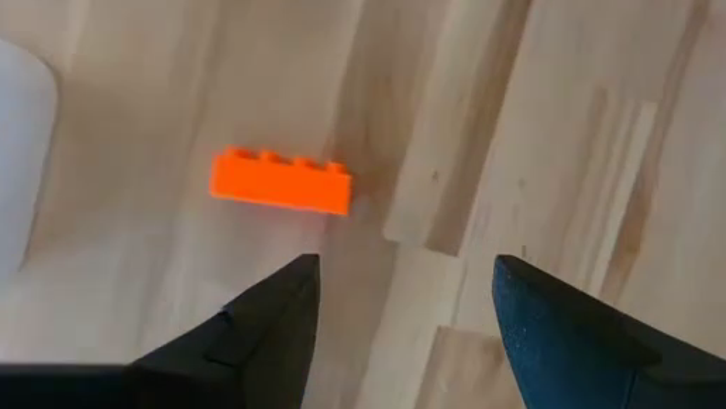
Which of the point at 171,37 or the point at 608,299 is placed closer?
the point at 171,37

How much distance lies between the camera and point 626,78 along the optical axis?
0.826ft

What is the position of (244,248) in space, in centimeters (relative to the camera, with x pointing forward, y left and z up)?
(24.6, 6.3, -2.4)

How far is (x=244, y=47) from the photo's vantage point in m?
0.235

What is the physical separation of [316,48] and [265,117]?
4.5cm

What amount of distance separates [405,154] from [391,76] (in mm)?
42

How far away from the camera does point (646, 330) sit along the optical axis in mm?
69

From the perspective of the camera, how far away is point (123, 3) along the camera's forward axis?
22.9 centimetres

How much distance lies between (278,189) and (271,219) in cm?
3.6

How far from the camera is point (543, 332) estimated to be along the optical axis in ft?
0.272

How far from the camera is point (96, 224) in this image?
239 mm

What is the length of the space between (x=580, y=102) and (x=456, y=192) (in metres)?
0.086

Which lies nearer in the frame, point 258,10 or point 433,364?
point 258,10

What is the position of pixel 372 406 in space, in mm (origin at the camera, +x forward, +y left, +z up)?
(261, -6, -115)

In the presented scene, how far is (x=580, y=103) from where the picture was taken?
251 mm

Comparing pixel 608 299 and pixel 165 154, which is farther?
pixel 608 299

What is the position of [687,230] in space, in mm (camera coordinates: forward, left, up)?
(264, -192, -15)

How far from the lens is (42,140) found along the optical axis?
0.226m

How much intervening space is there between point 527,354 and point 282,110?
7.32 inches

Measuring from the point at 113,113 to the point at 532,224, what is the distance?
9.13 inches

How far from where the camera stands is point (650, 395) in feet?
0.188
